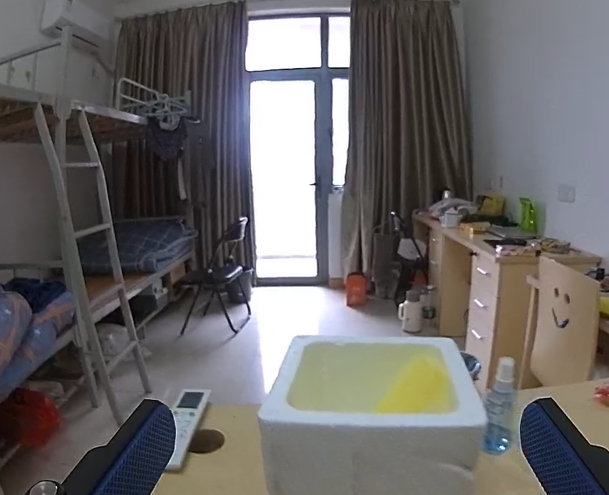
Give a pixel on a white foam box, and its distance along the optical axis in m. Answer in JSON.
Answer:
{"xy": [370, 451], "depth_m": 0.286}

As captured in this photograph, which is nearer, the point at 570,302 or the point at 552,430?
the point at 552,430

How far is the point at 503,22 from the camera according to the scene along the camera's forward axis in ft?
8.254

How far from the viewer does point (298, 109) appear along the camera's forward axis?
3763 millimetres

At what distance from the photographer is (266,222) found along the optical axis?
3.953 metres

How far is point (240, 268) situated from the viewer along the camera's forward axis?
3.033 meters

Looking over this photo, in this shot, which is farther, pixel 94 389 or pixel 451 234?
pixel 451 234

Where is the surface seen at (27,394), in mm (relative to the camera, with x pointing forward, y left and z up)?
(1470, 1244, -606)

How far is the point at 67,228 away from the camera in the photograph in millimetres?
1548

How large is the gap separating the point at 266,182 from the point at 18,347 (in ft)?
9.537

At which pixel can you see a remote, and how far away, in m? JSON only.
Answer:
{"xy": [188, 425], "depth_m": 0.515}

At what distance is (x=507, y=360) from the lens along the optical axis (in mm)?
440

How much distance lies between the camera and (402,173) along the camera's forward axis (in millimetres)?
3577

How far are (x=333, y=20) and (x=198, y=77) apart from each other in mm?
1368

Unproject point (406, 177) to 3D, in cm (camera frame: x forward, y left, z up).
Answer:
(359.2, -89.3, 62.3)

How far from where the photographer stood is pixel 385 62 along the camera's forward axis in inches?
135.03

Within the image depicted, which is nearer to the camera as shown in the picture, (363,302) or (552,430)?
(552,430)

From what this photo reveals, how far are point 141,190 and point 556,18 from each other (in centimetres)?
361.8

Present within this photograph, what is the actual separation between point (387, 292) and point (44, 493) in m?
3.444
